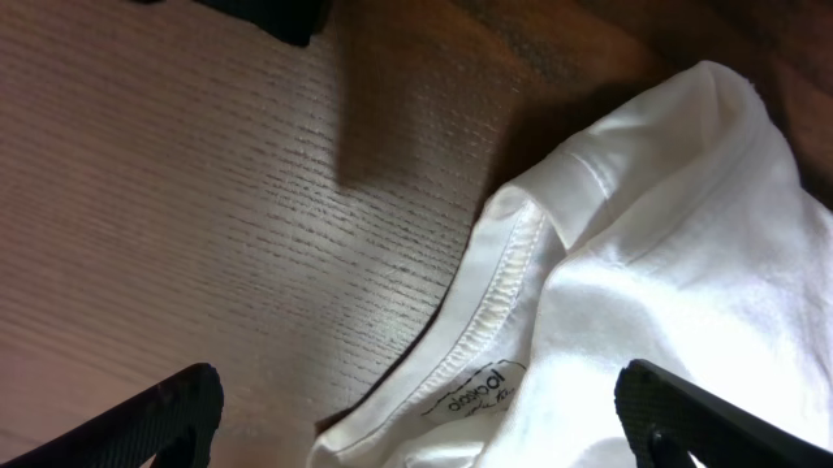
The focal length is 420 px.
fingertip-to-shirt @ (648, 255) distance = 6.9 cm.
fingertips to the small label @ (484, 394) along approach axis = 5.5 cm.
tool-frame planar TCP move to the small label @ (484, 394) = 2.7 cm to the right and 6.2 cm down.
